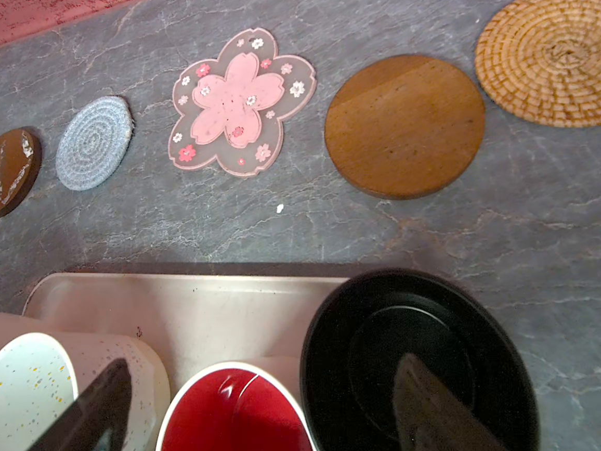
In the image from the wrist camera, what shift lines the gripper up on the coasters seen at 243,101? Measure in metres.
left: 0.016, up: 0.004
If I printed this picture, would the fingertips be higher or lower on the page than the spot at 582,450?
higher
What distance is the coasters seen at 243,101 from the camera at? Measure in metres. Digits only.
0.335
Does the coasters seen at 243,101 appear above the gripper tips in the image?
yes
